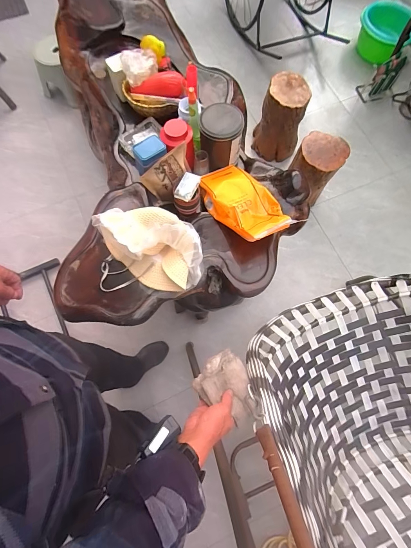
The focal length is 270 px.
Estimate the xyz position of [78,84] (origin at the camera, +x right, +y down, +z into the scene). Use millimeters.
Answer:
(-511, -764, 1087)

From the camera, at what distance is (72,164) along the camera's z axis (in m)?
1.55

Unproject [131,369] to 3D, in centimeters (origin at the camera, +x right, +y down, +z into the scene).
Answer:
(-25.5, 32.9, 93.1)

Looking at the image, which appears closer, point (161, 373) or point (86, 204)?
point (161, 373)

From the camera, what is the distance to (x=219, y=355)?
61.8 cm

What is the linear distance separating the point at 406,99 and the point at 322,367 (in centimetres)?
190.7

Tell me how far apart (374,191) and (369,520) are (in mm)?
1529

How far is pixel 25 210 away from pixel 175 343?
111.3 cm

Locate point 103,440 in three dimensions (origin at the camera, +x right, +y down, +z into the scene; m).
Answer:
(-0.195, 0.320, 0.518)

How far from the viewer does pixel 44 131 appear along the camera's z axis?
1586mm

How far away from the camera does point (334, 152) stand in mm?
1199

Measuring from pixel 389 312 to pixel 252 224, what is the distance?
51.0 cm

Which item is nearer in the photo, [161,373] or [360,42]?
[161,373]

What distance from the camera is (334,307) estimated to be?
0.85 meters

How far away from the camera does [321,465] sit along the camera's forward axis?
72.9cm

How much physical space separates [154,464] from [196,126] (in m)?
0.89

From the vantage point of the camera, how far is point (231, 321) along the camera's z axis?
1.33 meters

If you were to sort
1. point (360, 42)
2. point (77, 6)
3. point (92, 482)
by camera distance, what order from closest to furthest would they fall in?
point (92, 482)
point (77, 6)
point (360, 42)

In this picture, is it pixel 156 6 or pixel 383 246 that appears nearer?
pixel 156 6

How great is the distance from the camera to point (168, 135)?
0.80 meters

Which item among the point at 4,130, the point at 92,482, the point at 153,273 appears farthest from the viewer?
the point at 4,130

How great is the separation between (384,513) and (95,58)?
1821 mm

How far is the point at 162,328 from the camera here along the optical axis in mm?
1314
